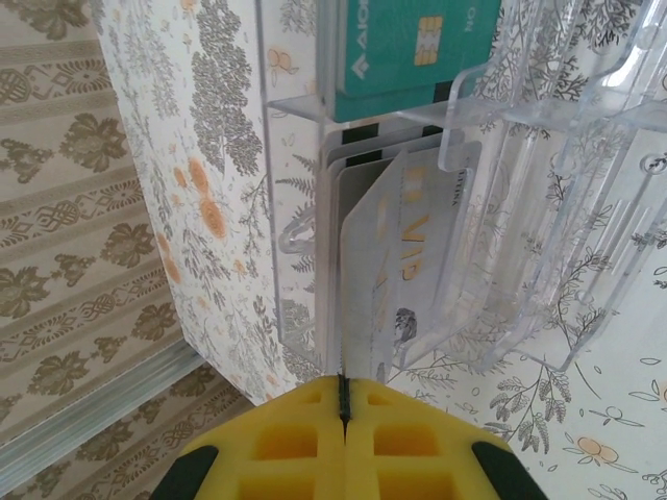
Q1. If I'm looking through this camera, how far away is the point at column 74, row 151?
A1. approx. 45.2 centimetres

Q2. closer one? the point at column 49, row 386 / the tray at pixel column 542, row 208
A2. the tray at pixel column 542, row 208

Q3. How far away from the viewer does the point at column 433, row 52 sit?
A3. approx. 10.3 centimetres

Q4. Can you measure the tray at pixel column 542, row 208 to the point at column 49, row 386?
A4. approx. 62.6 centimetres

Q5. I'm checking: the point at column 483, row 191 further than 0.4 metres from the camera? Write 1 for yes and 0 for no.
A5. 0

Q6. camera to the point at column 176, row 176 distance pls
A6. approx. 40.2 centimetres

